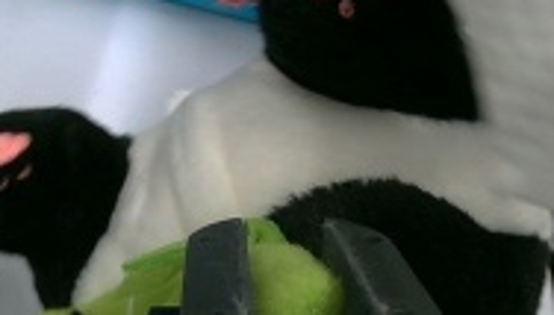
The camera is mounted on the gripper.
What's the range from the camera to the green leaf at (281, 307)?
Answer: 9.3 cm
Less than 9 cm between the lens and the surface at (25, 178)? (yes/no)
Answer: No
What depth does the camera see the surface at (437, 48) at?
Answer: 12.4 cm
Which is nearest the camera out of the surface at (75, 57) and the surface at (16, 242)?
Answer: The surface at (16, 242)
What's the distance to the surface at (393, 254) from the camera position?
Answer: 9.7 cm
